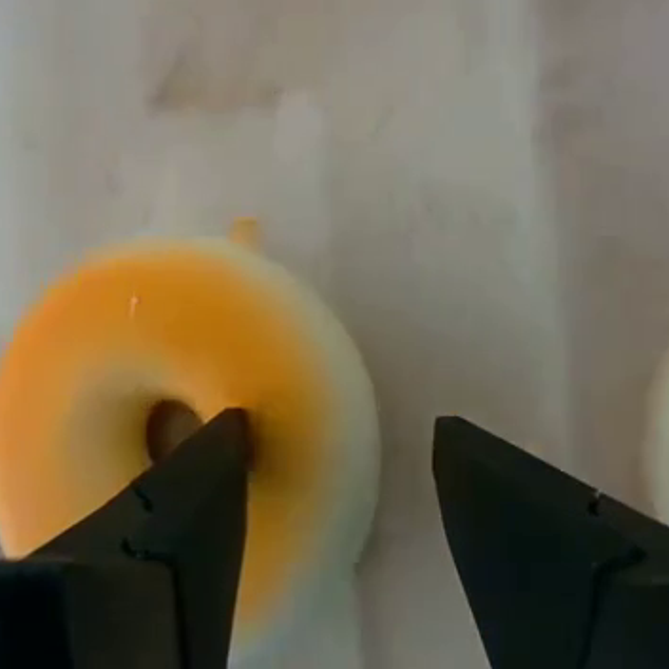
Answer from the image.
Across and up/down, how far is the orange donut near column 116, row 396 from where the TCP is pointing, in cm? Number only. Positive means right and down. Answer: [-4.6, 0.0]
